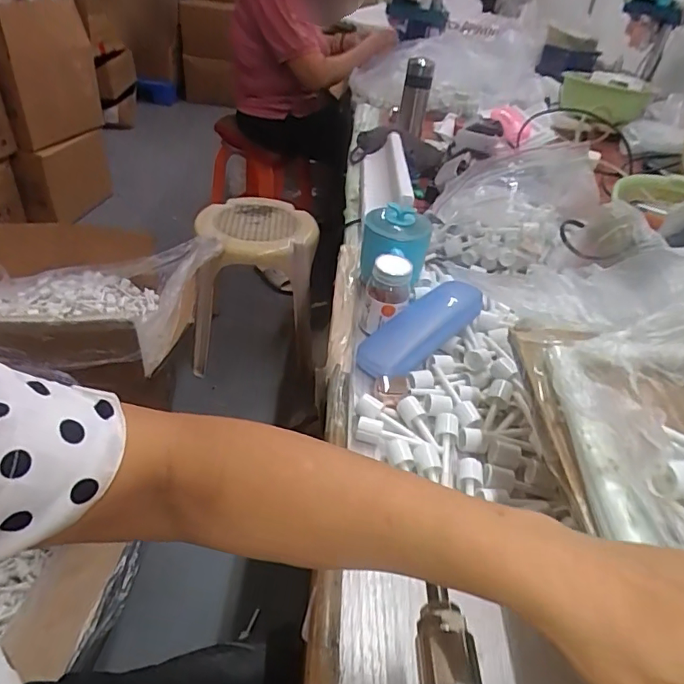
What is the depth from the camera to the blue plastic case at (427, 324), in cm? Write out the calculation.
Edges: (365, 374), (475, 287)
Physical size parallel to the image plane ≈ 14.6 cm
Apparent size = √((475 − 365)² + (374 − 287)²) = 140 px
Focal length ≈ 510 px
Distance from the camera = focal length × physical size ÷ apparent size = 510 × 14.6 ÷ 140 = 53.2 cm
